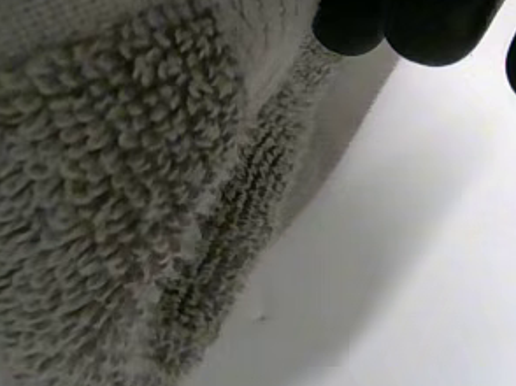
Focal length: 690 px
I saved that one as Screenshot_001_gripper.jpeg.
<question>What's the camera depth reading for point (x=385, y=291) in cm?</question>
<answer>23.6 centimeters</answer>
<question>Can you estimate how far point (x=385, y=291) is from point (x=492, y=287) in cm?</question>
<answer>5.0 centimeters</answer>
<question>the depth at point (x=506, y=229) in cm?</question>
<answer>27.3 centimeters</answer>
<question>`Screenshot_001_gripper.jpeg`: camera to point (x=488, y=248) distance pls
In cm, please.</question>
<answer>26.6 centimeters</answer>
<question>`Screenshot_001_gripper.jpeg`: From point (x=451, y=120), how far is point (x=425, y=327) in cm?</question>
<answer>9.2 centimeters</answer>
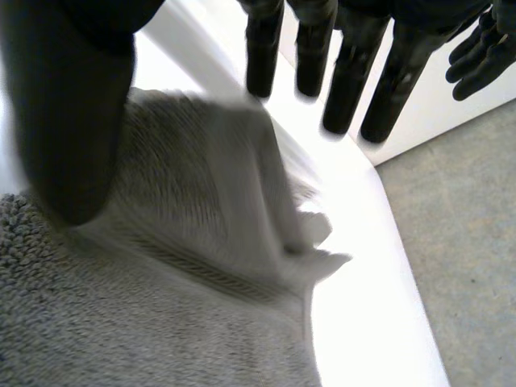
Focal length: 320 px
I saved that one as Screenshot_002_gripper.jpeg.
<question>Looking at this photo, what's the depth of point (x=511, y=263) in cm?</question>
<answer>56.7 centimeters</answer>
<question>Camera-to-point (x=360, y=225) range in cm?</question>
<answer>53.2 centimeters</answer>
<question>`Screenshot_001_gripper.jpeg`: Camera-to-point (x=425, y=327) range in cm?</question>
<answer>23.8 centimeters</answer>
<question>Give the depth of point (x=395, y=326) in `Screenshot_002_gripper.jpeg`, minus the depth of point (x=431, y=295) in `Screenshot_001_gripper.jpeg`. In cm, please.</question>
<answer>21.6 centimeters</answer>
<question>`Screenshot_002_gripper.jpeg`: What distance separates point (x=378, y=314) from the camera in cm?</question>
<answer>42.6 centimeters</answer>
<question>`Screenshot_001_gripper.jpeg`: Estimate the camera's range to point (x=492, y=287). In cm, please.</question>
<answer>25.8 centimeters</answer>
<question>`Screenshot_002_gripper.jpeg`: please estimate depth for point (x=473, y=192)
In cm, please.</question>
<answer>67.2 centimeters</answer>
